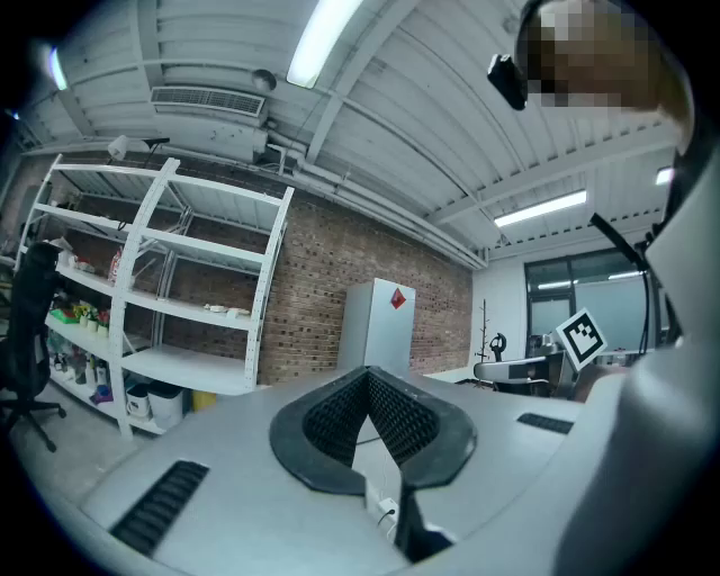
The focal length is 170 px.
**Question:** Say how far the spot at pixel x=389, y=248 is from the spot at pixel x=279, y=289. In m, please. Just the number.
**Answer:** 1.56

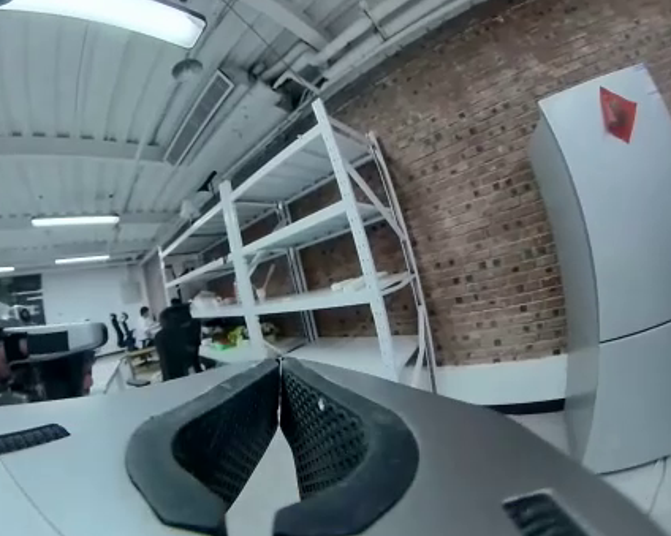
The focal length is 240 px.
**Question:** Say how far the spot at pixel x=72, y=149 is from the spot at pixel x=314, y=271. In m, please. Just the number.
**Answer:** 2.62

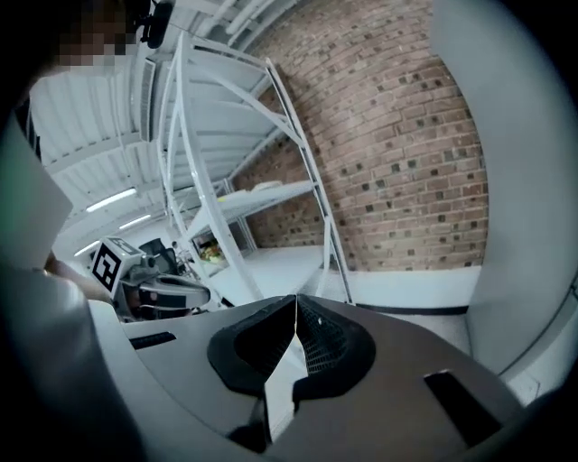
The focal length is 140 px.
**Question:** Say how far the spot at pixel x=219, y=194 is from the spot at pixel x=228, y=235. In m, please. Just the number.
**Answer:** 1.52

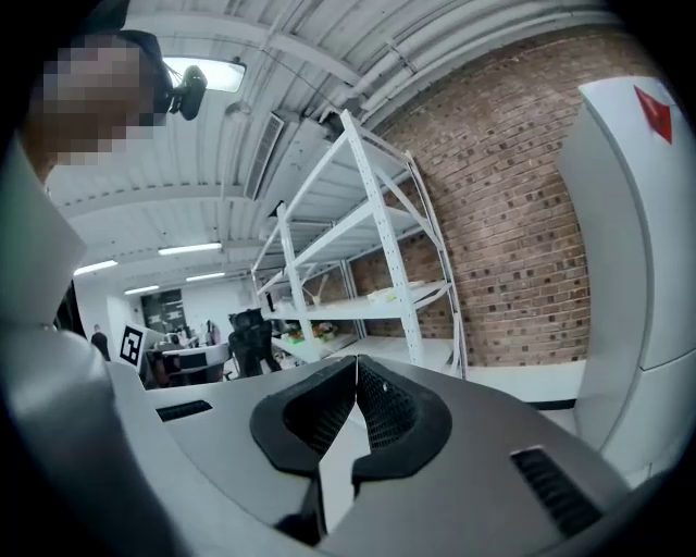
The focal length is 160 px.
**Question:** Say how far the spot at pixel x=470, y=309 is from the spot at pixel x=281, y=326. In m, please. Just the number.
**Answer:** 3.16

